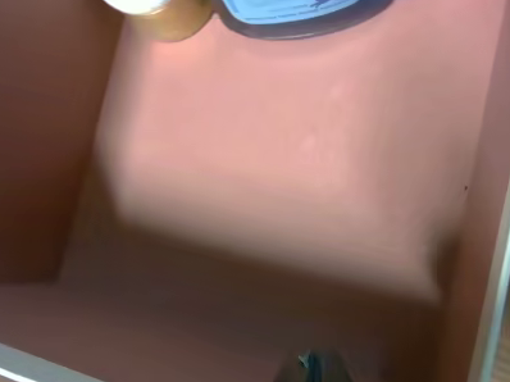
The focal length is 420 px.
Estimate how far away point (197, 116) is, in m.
0.20
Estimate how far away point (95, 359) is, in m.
0.12
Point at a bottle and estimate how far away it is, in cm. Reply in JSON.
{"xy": [312, 19], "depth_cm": 17.8}
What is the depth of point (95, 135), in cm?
21.0
